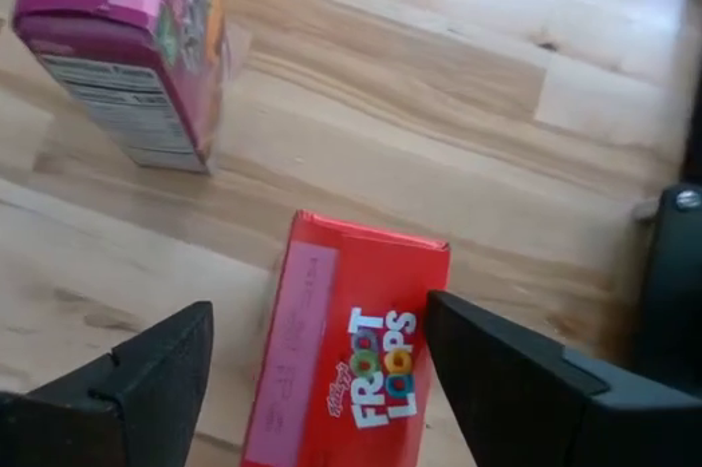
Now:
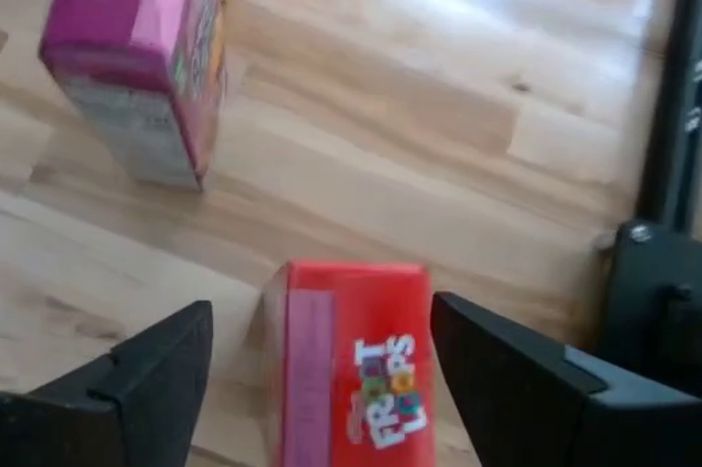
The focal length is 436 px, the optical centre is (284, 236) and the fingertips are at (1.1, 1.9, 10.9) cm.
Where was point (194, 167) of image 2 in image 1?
[196, 146]
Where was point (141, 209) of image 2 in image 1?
[146, 194]
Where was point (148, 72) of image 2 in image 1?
[131, 41]
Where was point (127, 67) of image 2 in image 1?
[108, 36]
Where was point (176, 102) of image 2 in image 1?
[165, 73]
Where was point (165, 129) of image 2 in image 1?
[159, 105]
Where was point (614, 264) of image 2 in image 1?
[656, 234]
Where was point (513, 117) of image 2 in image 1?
[541, 77]
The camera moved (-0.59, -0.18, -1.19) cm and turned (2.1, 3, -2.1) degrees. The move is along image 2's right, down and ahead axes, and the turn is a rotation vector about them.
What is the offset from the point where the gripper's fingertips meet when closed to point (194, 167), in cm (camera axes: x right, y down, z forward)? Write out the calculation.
Match in image 1: (196, 146)
Lens distortion: small
With the camera's turn undone = (196, 146) rotated by (-2.1, -3, 2.1) degrees = (176, 158)
Parallax in x = 176 - 194 = -18 px
Pixels from centre = 176 - 284 = -108 px
Depth = (focal length * move right - pixels from centre * move ahead) / parallax = (436 * (-0.59) - (-108) * (-1.19)) / (-18) = (-257.24 - 128.52) / (-18) = -385.76 / (-18) = 21.4 cm
Right of the camera = (x - centre x) * depth / focal length = (194 - 284) * 21.4 / 436 = -4.4 cm
Down from the camera = (y - centre y) * depth / focal length = (167 - 236) * 21.4 / 436 = -3.4 cm
Offset = (right, down, depth) - fingertips = (-4.4, -3.4, 21.4) - (1.1, 1.9, 10.9) = (-5.5, -5.3, 10.5) cm
Between the fingers? no
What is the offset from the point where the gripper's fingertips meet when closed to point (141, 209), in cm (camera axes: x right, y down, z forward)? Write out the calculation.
Match in image 1: (146, 194)
Lens distortion: small
With the camera's turn undone = (146, 194) rotated by (-2.1, -3, 2.1) degrees = (122, 204)
Parallax in x = 122 - 141 = -19 px
Pixels from centre = 122 - 284 = -162 px
Depth = (focal length * move right - pixels from centre * move ahead) / parallax = (436 * (-0.59) - (-162) * (-1.19)) / (-19) = (-257.24 - 192.78) / (-19) = -450.02 / (-19) = 23.7 cm
Right of the camera = (x - centre x) * depth / focal length = (141 - 284) * 23.7 / 436 = -7.8 cm
Down from the camera = (y - centre y) * depth / focal length = (209 - 236) * 23.7 / 436 = -1.5 cm
Offset = (right, down, depth) - fingertips = (-7.8, -1.5, 23.7) - (1.1, 1.9, 10.9) = (-8.9, -3.4, 12.8) cm
Between the fingers? no
